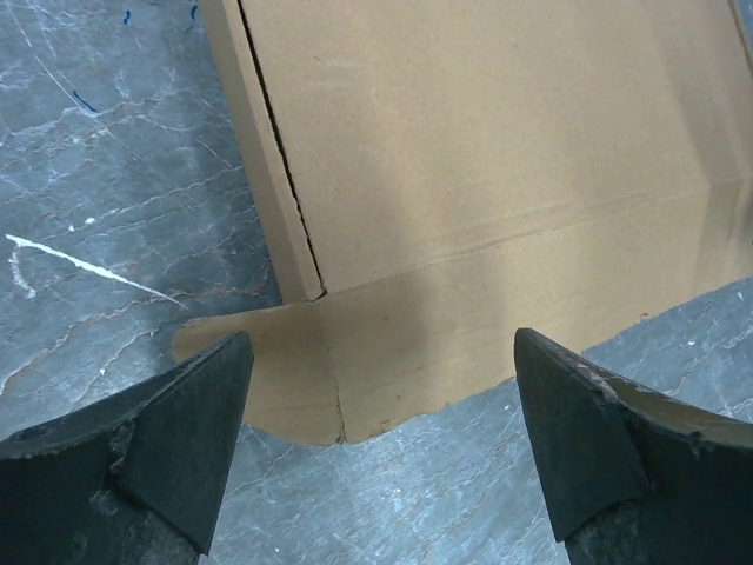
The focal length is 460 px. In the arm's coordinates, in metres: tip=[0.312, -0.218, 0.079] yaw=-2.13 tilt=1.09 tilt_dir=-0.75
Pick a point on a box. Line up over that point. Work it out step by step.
Box: pixel (479, 170)
Where the gripper would land: (370, 341)
Offset right in the image ≈ 0.040 m
Offset up in the image ≈ 0.064 m
Image right, in the arm's axes = (cos(yaw), sin(yaw)) = (cos(-2.13), sin(-2.13)) = (-0.531, -0.848)
Image up, in the arm's axes = (-sin(yaw), cos(yaw)) = (0.848, -0.531)
Move = offset right * image right + offset up * image up = 0.040 * (-0.531, -0.848) + 0.064 * (0.848, -0.531) = (0.033, -0.068) m
Target = tip + move = (0.312, -0.218) + (0.033, -0.068) = (0.345, -0.286) m
Length of the move = sqrt(0.033^2 + (-0.068)^2) = 0.076 m
Lined up to begin with (within 0.02 m)? 0.076 >= 0.02, so no
